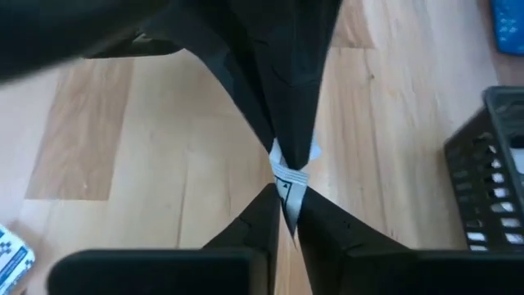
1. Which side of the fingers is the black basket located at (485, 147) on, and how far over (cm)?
right by 10.4cm
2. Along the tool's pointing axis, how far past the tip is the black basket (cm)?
3.2cm
